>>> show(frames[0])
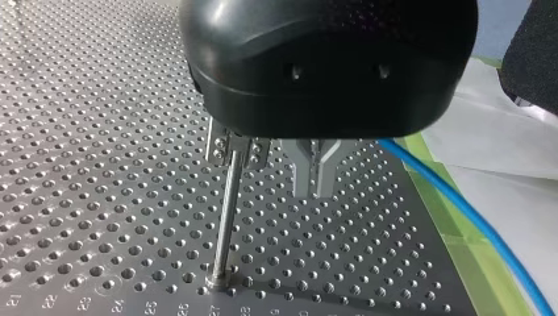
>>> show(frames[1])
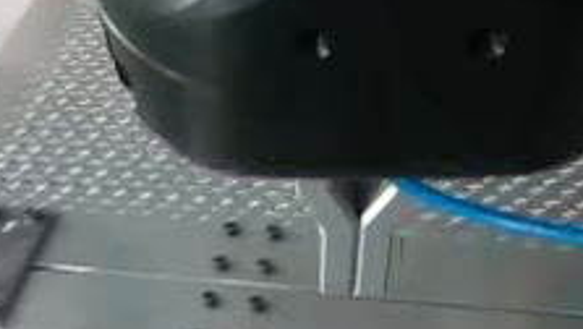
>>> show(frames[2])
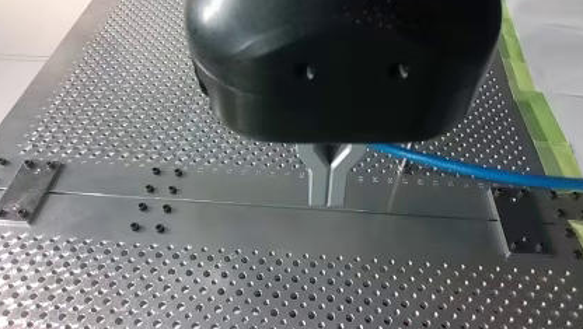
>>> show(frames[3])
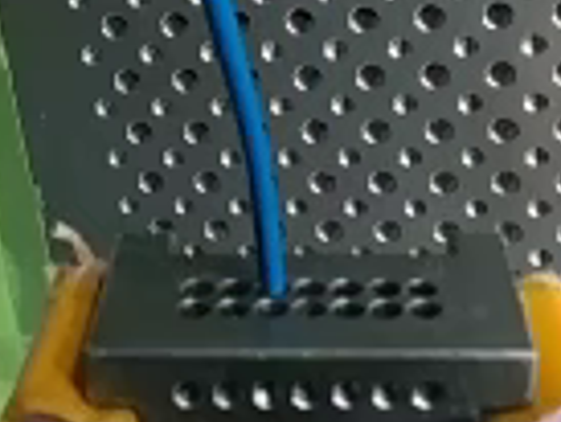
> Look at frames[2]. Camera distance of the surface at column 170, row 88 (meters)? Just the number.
0.697
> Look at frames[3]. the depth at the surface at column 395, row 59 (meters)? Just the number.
0.377
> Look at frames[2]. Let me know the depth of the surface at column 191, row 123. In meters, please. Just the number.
0.644
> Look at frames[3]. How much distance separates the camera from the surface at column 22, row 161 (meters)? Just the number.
0.429
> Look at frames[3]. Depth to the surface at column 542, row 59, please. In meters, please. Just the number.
0.367
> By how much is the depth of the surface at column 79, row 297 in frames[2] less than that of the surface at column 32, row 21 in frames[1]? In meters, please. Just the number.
0.290
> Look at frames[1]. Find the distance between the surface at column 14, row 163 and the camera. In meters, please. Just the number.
0.605
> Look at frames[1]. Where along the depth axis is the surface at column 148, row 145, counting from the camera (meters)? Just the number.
0.611
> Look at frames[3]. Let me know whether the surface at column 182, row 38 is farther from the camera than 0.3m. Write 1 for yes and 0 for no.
1
